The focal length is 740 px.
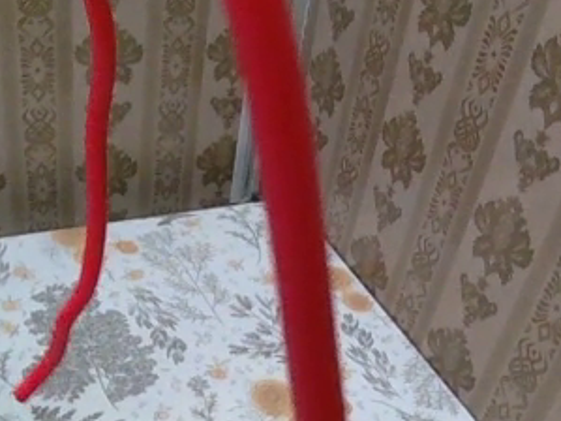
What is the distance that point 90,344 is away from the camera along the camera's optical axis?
627mm

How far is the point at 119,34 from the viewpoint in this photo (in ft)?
2.451

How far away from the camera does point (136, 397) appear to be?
58.6cm

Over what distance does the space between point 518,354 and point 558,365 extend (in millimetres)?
40

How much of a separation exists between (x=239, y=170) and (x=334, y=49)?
21.4 centimetres

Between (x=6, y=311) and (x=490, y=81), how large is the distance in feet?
1.477

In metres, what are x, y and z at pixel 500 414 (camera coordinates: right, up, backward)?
(0.182, -0.169, -0.593)

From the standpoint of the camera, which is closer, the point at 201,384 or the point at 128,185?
the point at 201,384

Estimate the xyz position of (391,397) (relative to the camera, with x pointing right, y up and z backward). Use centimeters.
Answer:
(9.6, -16.2, -62.6)

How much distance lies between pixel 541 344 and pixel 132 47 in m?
0.489

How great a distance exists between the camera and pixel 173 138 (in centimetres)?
84.0

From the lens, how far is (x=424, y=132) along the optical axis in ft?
2.099

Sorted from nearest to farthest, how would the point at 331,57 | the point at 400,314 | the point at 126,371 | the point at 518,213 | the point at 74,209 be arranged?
the point at 518,213
the point at 126,371
the point at 400,314
the point at 331,57
the point at 74,209

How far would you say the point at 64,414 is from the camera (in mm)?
561

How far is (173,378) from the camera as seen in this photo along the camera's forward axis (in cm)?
60.7

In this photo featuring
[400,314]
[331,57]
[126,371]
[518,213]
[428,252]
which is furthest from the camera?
[331,57]

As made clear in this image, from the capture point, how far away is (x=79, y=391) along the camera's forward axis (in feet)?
1.907

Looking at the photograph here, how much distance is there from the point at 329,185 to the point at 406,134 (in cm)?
15.0

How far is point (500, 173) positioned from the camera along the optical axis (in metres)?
0.564

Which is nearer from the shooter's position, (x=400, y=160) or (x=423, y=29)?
(x=423, y=29)

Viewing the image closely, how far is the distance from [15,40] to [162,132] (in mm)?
187

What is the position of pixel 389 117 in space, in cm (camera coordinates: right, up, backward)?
(10.2, 8.6, -68.5)

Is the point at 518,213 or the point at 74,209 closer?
the point at 518,213
